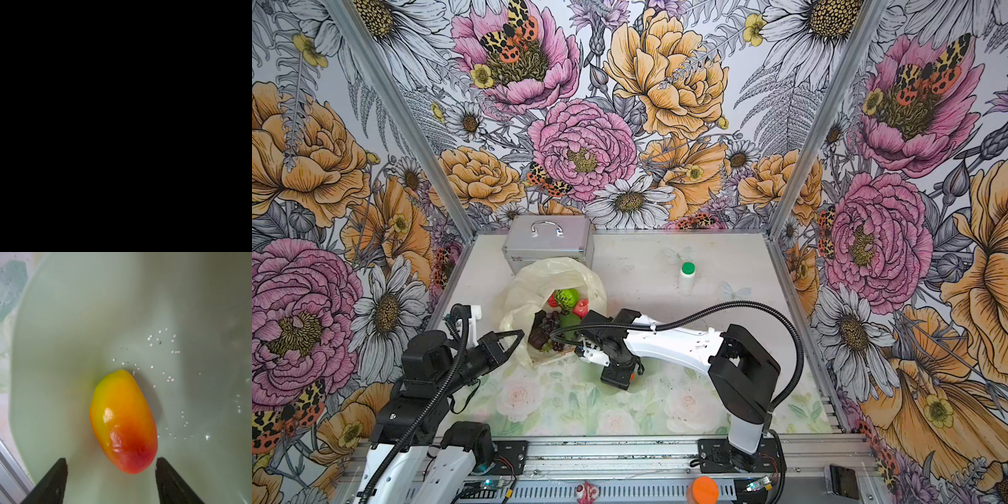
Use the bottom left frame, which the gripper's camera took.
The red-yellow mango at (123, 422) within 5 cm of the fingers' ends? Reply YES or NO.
YES
